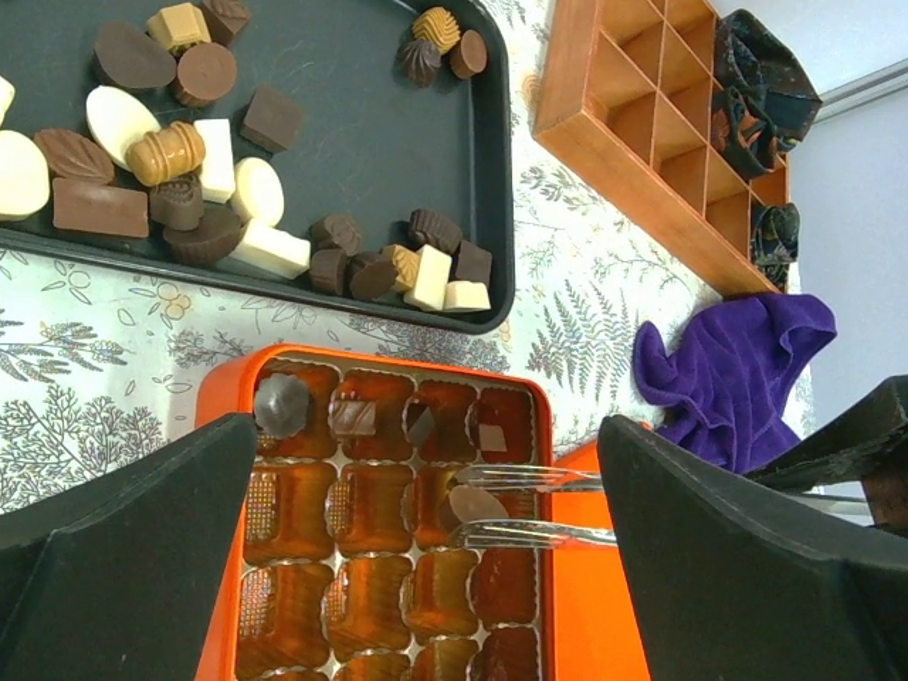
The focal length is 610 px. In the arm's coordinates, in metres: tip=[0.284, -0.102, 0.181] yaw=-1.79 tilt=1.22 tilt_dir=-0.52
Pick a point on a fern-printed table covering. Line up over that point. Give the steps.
Fern-printed table covering: at (20, 362)
Going straight down, the gripper lands at: (195, 456)
Offset right in the image ~ -0.072 m
Offset up in the image ~ 0.034 m
Image right, in the arm's axes = (cos(yaw), sin(yaw)) = (cos(-1.79), sin(-1.79)) = (-0.217, -0.976)
Image up, in the arm's axes = (-sin(yaw), cos(yaw)) = (0.976, -0.217)
Move = offset right * image right + offset up * image up = -0.072 * (-0.217, -0.976) + 0.034 * (0.976, -0.217) = (0.049, 0.063) m
Target = tip + move = (0.284, -0.102) + (0.049, 0.063) = (0.333, -0.039) m
Length of the move = sqrt(0.049**2 + 0.063**2) = 0.080 m
Lined up to begin with (within 0.02 m)? 0.080 >= 0.02, so no
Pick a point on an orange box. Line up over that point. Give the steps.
Orange box: at (589, 624)
Going straight down, the gripper lands at: (195, 456)
Offset right in the image ~ 0.278 m
Offset up in the image ~ -0.105 m
Image right, in the arm's axes = (cos(yaw), sin(yaw)) = (cos(-1.79), sin(-1.79)) = (-0.217, -0.976)
Image up, in the arm's axes = (-sin(yaw), cos(yaw)) = (0.976, -0.217)
Move = offset right * image right + offset up * image up = 0.278 * (-0.217, -0.976) + (-0.105) * (0.976, -0.217) = (-0.163, -0.249) m
Target = tip + move = (0.284, -0.102) + (-0.163, -0.249) = (0.121, -0.351) m
Length of the move = sqrt((-0.163)**2 + (-0.249)**2) = 0.298 m
Lined up to begin with (within 0.02 m)? 0.298 >= 0.02, so no
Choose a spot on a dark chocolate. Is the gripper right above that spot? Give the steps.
Dark chocolate: at (134, 63)
Going straight down, the gripper lands at: (195, 456)
Offset right in the image ~ -0.051 m
Offset up in the image ~ 0.172 m
Image right, in the arm's axes = (cos(yaw), sin(yaw)) = (cos(-1.79), sin(-1.79)) = (-0.217, -0.976)
Image up, in the arm's axes = (-sin(yaw), cos(yaw)) = (0.976, -0.217)
Move = offset right * image right + offset up * image up = -0.051 * (-0.217, -0.976) + 0.172 * (0.976, -0.217) = (0.179, 0.012) m
Target = tip + move = (0.284, -0.102) + (0.179, 0.012) = (0.463, -0.090) m
Length of the move = sqrt(0.179**2 + 0.012**2) = 0.179 m
Lined up (within 0.02 m)? 0.179 >= 0.02, so no
